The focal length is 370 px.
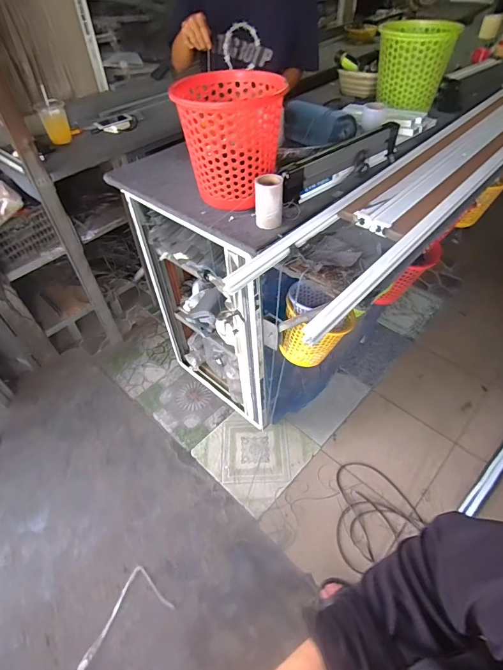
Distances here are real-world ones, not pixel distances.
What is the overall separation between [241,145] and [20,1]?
127.5cm

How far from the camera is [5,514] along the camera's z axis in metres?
1.50

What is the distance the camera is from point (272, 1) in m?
1.21

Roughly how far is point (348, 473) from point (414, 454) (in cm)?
30.7

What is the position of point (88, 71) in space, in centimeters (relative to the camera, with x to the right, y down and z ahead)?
(-71.7, -116.1, 162.6)

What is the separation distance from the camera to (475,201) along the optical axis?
1.52 m

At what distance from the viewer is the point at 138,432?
5.563ft

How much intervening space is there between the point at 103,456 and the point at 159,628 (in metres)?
0.70

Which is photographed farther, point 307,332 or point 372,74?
point 372,74

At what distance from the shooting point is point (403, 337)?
79.13 inches

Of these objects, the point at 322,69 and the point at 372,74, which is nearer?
the point at 372,74

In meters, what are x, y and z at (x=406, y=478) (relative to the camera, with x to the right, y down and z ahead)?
(0.628, 0.582, 1.493)

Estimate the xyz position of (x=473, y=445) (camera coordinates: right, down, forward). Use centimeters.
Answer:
(95.8, 47.7, 159.1)

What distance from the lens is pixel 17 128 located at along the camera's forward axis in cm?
118.0

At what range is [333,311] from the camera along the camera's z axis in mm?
642

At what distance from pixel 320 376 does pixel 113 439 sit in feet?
3.19

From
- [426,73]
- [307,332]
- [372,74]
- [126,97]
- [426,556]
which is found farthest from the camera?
[126,97]

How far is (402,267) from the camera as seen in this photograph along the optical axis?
75.3 centimetres

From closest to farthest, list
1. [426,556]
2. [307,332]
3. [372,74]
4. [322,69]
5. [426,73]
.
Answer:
[426,556]
[307,332]
[426,73]
[372,74]
[322,69]

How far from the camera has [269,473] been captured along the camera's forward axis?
4.914 feet

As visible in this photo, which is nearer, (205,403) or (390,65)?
(390,65)

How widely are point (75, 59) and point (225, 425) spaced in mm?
1707

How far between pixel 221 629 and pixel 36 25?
7.466 ft
